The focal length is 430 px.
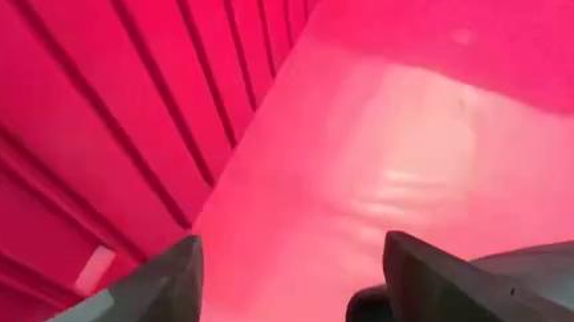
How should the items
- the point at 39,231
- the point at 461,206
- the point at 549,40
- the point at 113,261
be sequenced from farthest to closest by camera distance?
the point at 549,40, the point at 461,206, the point at 113,261, the point at 39,231

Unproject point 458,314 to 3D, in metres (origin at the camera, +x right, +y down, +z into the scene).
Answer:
(0.030, 0.027, 0.076)

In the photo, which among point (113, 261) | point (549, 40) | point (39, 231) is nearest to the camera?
point (39, 231)

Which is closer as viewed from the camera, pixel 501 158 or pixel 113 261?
pixel 113 261

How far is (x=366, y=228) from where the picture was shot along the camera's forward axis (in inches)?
9.99

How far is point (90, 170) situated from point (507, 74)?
270 millimetres

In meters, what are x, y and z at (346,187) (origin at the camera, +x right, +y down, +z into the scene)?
(0.037, 0.017, 0.271)

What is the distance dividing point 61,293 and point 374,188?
18.1 centimetres

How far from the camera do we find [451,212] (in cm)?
25.4

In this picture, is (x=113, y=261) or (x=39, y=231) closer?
(x=39, y=231)

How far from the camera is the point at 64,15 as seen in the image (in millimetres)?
138

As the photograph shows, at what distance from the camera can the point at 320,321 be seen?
227 mm

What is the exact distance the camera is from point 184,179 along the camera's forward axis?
242mm

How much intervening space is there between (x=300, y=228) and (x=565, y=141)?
16.8 cm

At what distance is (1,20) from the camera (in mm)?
119

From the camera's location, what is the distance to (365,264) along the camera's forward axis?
24.1 centimetres

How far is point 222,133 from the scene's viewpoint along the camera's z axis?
0.269 metres

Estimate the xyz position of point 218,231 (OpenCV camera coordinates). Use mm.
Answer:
(-43, 43, 261)

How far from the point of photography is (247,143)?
29.5 centimetres

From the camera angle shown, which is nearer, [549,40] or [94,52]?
[94,52]

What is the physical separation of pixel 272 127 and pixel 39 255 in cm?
17.7

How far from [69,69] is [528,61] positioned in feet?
0.948

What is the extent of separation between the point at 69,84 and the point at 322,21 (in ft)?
0.808
